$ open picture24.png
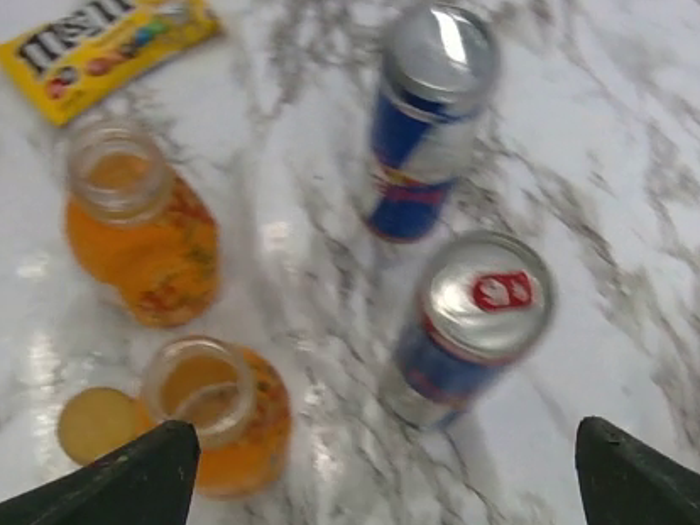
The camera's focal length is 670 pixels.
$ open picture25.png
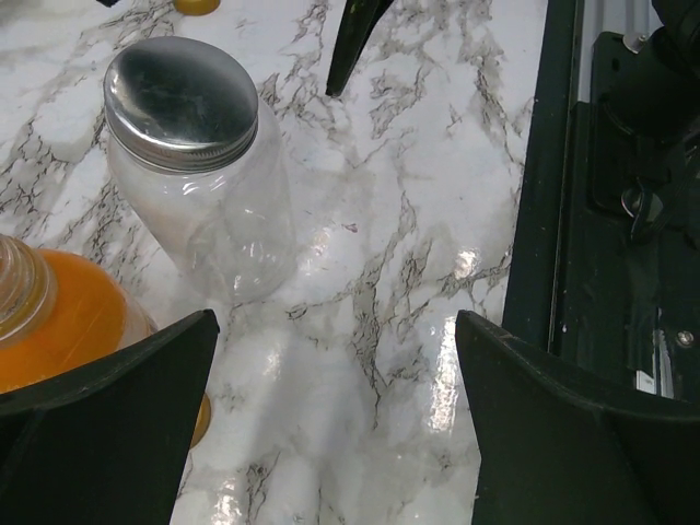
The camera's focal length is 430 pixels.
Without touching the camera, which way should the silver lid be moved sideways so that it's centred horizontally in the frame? right
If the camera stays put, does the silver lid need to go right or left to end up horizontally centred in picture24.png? left
